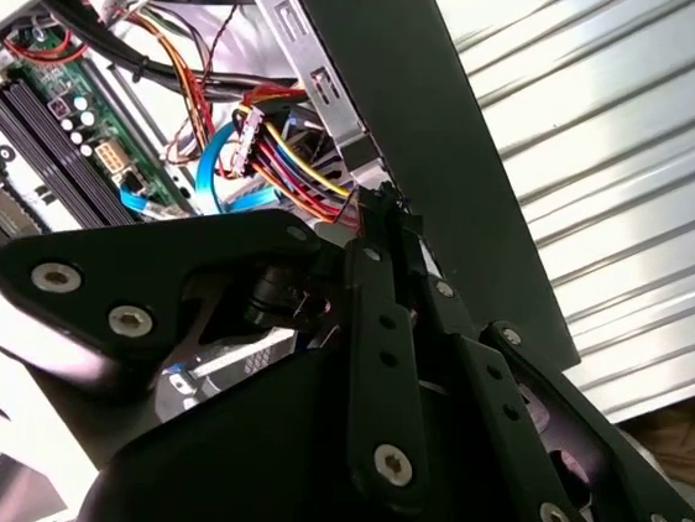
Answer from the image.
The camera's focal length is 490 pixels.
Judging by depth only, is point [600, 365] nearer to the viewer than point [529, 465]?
no
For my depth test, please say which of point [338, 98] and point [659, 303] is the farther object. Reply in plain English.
Of the two, point [338, 98] and point [659, 303], the farther is point [659, 303].
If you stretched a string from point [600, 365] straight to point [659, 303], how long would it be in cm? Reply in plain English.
The direct distance between point [600, 365] and point [659, 303] works out to 7.2cm.
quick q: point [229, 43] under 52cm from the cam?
yes
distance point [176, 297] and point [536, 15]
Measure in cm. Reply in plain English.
The straight-line distance between point [176, 297] and point [536, 15] is 31.0cm.
